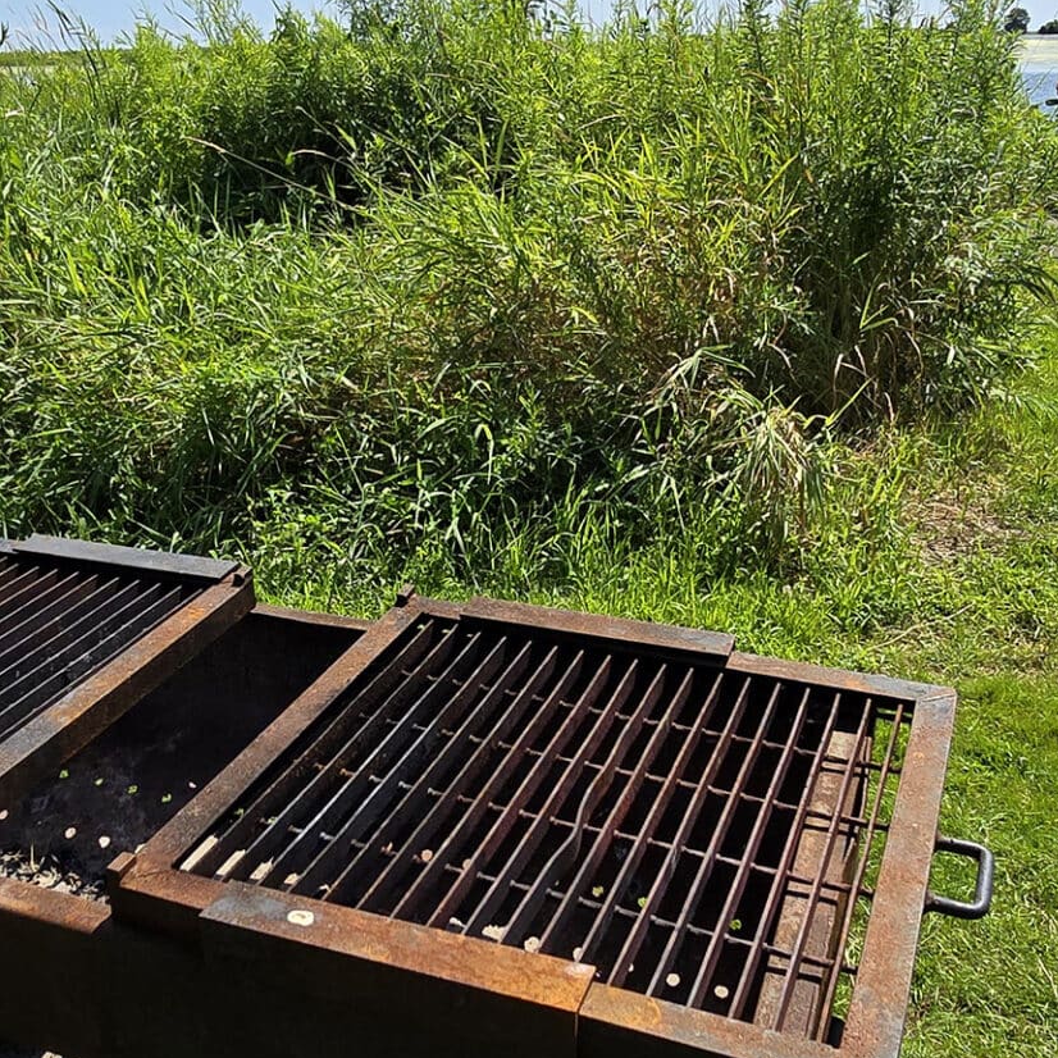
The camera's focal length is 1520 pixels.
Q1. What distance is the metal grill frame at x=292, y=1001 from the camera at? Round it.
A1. 129 cm

